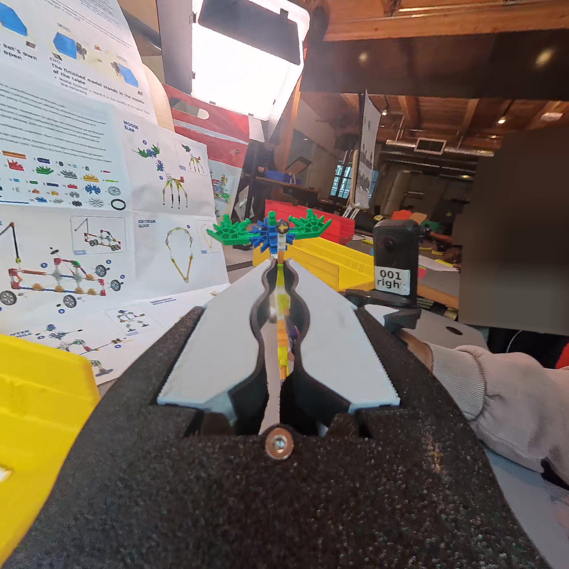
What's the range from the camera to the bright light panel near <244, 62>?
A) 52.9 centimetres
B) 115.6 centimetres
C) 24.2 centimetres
A
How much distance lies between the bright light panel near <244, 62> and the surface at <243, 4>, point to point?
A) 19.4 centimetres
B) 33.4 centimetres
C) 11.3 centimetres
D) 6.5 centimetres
C
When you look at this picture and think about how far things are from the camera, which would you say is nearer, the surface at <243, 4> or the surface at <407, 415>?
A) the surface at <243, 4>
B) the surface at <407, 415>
B
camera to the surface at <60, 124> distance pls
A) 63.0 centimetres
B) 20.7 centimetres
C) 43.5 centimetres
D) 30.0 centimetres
D
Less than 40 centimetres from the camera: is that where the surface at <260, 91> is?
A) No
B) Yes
A
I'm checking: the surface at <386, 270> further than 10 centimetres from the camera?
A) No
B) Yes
B
